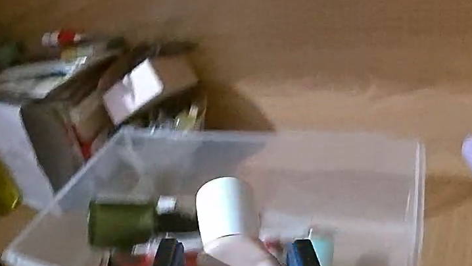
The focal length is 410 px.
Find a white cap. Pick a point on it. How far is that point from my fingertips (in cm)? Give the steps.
Where the fingertips would meet: at (235, 265), depth ≈ 12.9 cm
White cap: at (226, 207), depth ≈ 12.6 cm
Forward = object depth − fingertip depth = 12.6 − 12.9 = -0.3 cm
Right of the fingertips ≈ -0.3 cm
Down from the fingertips ≈ -2.0 cm
Total distance = √(forward² + right² + down²) = √((-0.3)² + (-0.3)² + (-2.0)²) = 2.0 cm
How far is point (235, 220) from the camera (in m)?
0.123
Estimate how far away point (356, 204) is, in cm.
30.7
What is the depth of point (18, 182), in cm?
43.0
